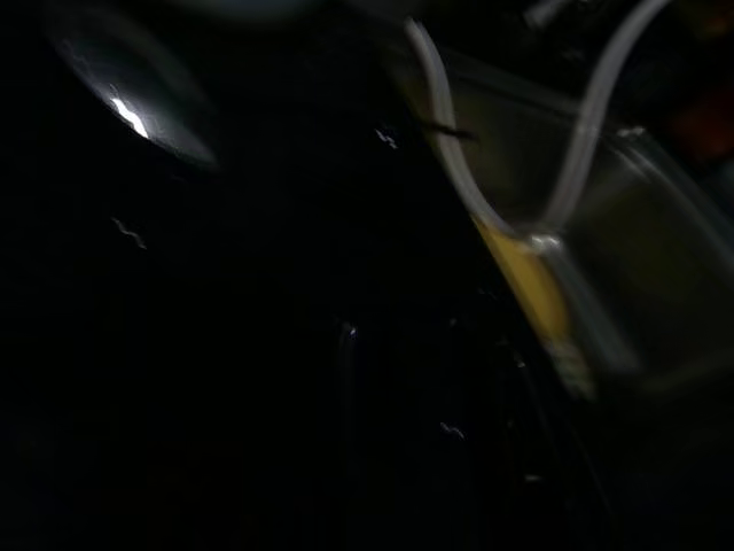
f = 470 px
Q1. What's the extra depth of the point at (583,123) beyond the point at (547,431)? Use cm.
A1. By about 26.6 centimeters.

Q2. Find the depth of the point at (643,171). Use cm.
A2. Depth: 60.6 centimeters.

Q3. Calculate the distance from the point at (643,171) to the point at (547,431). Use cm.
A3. My estimate is 61.2 centimeters.

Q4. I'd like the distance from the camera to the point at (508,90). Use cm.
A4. I'd estimate 48.5 centimeters.

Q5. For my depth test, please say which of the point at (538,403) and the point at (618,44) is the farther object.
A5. The point at (618,44) sits farther back.

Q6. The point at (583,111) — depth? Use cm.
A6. Roughly 38.0 centimeters.

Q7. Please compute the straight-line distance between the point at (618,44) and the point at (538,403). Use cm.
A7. roughly 38.7 centimeters

